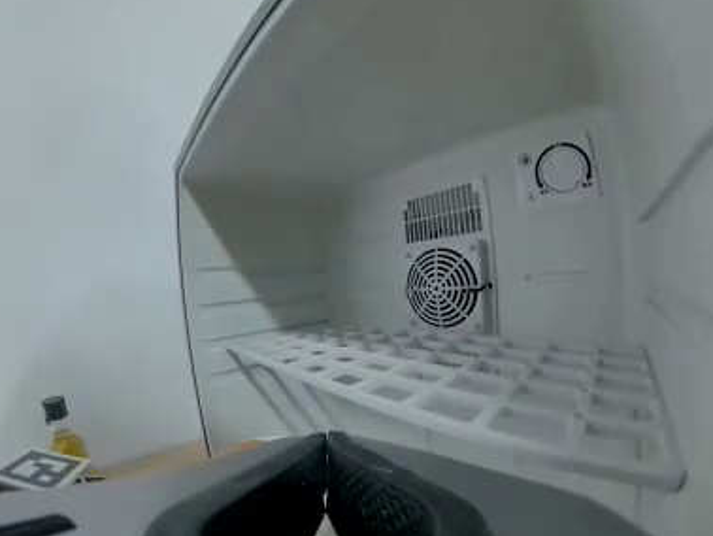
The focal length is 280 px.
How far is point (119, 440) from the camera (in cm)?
43.9
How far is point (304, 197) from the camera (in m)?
0.348
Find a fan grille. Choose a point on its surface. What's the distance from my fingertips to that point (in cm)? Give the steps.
Where the fingertips would meet: at (314, 423), depth: about 10.7 cm
Fan grille: at (446, 289), depth: about 25.8 cm
Ahead = object depth - fingertip depth = 25.8 - 10.7 = 15.1 cm
Right of the fingertips: about 11.4 cm
Down from the fingertips: about -5.3 cm
Distance = sqrt(ahead^2 + right^2 + down^2) = sqrt(15.1^2 + 11.4^2 + (-5.3)^2) = 19.6 cm
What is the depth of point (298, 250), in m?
0.355
